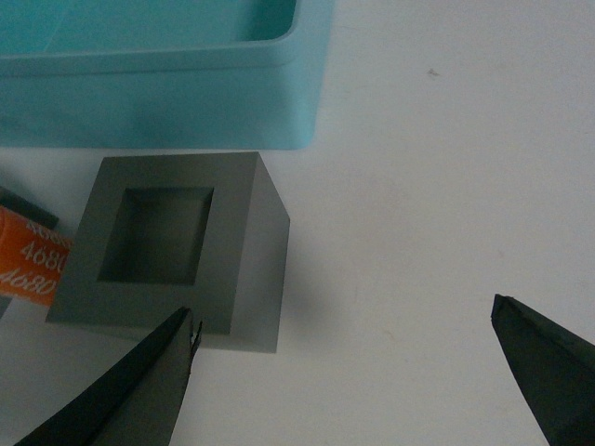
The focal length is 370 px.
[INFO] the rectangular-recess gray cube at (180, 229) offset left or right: 2.7 in left
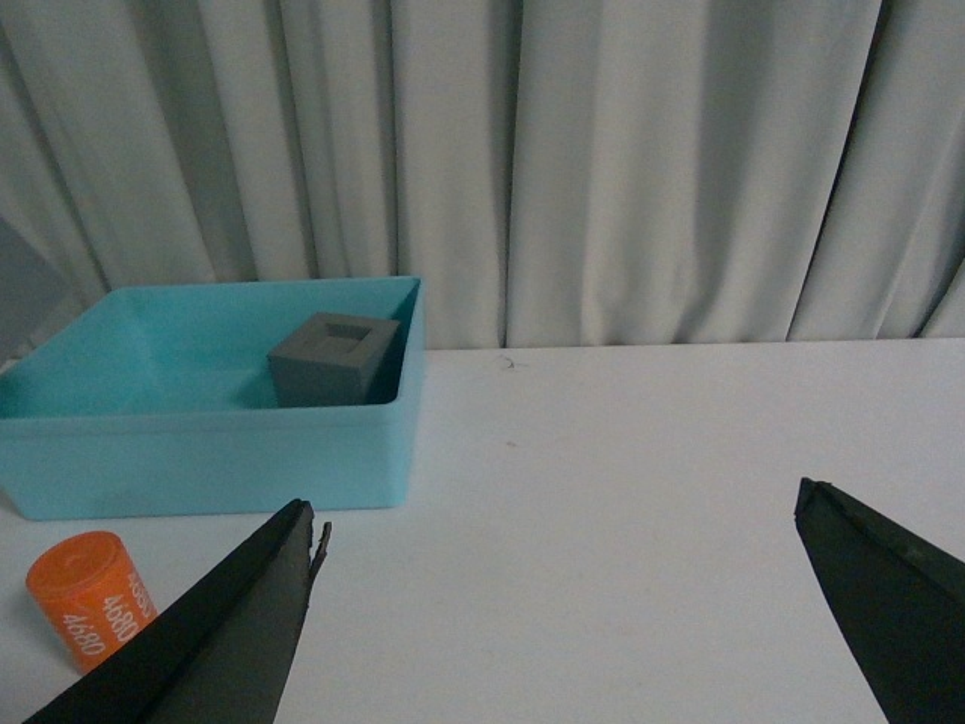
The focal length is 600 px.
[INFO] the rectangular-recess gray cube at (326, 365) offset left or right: 5.5 in left
